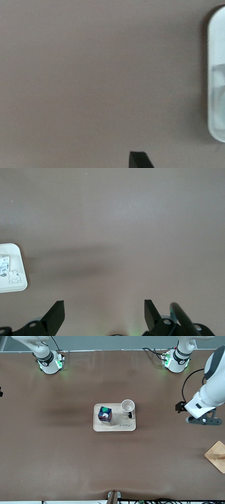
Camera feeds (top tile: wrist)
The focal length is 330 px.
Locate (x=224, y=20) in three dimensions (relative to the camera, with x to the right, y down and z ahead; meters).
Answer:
(0.159, -0.093, 0.504)

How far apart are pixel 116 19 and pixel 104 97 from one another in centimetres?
12.7

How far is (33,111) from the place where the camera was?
533 millimetres

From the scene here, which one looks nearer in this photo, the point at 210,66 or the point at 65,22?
the point at 65,22

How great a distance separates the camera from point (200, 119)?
0.566 metres

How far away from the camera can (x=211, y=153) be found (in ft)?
1.942

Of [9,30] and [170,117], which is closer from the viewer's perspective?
[9,30]

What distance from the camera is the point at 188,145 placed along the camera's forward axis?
582 mm

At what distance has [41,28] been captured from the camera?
48.3cm

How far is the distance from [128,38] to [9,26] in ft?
0.589

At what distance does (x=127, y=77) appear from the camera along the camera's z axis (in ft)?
1.727

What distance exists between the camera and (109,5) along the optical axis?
1.578ft

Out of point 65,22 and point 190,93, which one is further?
point 190,93

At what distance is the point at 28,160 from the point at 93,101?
15.5cm

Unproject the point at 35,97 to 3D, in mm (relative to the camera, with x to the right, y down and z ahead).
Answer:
(-123, 22, 524)

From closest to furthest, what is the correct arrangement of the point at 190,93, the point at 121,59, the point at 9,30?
1. the point at 9,30
2. the point at 121,59
3. the point at 190,93

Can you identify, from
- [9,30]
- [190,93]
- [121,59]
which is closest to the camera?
[9,30]

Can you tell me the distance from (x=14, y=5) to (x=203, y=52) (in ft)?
0.957

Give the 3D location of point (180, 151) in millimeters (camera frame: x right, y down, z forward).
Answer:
(106, 108, 585)

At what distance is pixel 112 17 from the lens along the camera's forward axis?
19.22 inches

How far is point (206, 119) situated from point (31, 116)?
0.915 ft

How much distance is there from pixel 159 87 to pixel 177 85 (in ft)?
0.090

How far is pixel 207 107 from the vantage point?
0.560 m
